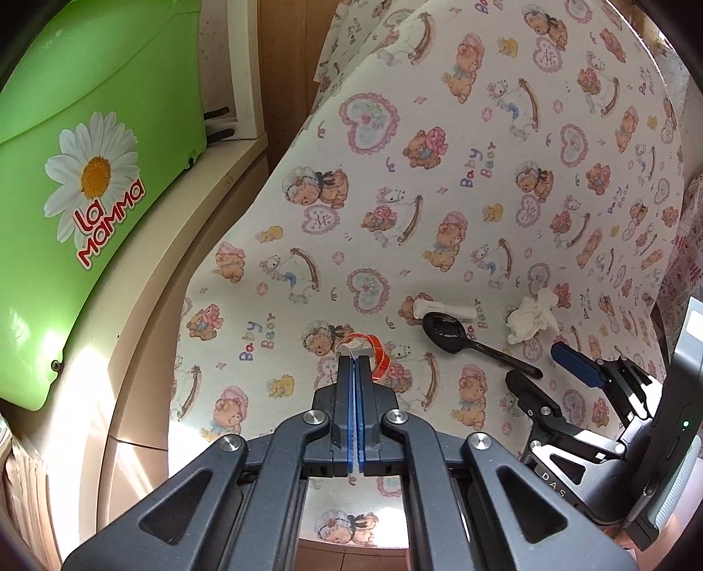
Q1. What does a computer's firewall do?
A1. Filters network traffic

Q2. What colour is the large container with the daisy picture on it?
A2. Bright green

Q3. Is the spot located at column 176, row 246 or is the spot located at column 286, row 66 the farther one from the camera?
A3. That's the spot located at column 286, row 66.

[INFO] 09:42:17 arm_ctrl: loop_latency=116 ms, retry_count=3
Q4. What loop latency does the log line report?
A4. 116 ms

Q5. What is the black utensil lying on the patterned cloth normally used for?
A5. Scooping or stirring food

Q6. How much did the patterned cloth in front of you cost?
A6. I can't tell from the photo

